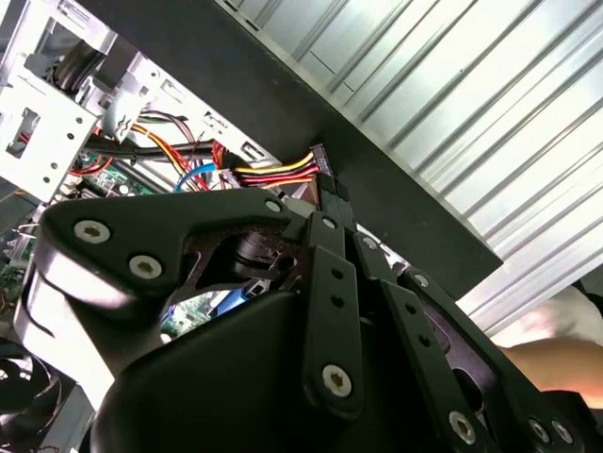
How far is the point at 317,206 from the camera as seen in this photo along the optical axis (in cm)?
14.1

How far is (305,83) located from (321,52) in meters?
0.177

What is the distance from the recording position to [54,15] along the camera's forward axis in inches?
5.96

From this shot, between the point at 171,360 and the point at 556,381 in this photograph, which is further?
the point at 556,381

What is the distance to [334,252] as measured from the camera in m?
0.109

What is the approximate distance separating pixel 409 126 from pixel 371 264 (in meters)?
0.271

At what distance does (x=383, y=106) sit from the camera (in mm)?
342

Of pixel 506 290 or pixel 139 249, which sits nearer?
pixel 139 249

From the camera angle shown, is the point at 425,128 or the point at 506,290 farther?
the point at 506,290

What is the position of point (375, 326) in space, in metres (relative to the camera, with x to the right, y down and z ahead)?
(0.019, 0.026, 0.096)

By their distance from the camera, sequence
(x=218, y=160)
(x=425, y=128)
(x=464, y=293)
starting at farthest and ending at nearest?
(x=425, y=128) > (x=464, y=293) > (x=218, y=160)

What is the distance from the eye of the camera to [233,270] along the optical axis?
0.366 feet

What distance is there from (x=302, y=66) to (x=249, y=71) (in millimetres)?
178

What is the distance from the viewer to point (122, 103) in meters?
0.276

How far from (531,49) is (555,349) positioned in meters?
0.412

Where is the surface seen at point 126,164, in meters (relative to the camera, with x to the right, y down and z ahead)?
(-0.165, -0.057, 0.353)

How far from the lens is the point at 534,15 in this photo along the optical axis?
1.005 ft

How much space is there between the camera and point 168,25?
15.1 centimetres

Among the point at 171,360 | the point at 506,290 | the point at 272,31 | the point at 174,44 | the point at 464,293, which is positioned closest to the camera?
the point at 171,360

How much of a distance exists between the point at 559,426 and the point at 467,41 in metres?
0.318

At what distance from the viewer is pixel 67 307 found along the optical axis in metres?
0.069

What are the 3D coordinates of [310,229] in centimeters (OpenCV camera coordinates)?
(0.3, 0.2, 11.4)
